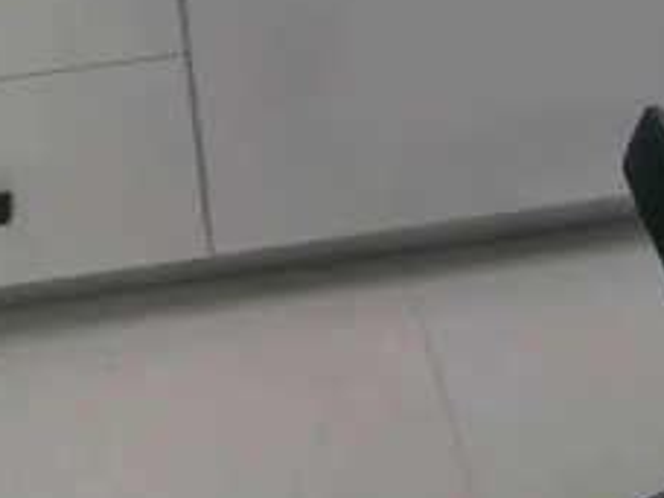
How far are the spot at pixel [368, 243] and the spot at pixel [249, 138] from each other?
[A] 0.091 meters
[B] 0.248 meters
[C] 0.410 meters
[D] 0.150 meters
B
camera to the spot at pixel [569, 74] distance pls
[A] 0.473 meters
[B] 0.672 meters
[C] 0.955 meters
B
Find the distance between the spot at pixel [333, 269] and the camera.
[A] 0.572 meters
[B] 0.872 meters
B
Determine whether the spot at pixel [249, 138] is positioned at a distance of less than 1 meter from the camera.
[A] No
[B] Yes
B
